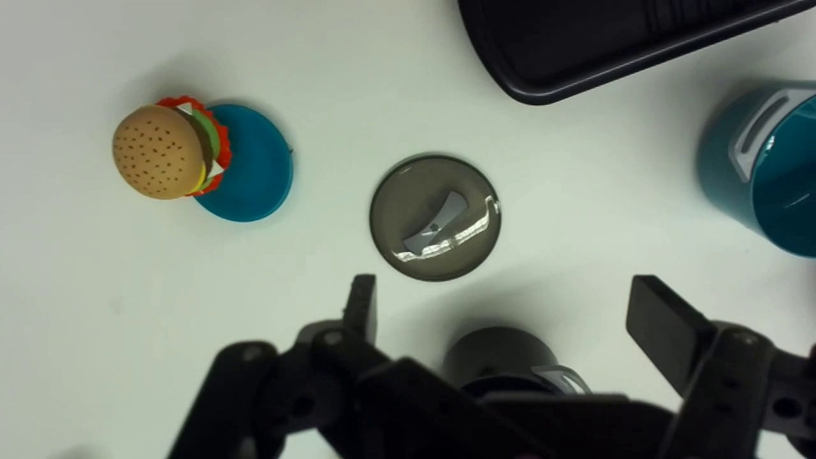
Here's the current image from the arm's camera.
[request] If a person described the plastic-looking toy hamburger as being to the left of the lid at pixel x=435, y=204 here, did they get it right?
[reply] yes
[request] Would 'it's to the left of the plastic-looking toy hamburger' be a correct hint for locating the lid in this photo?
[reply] no
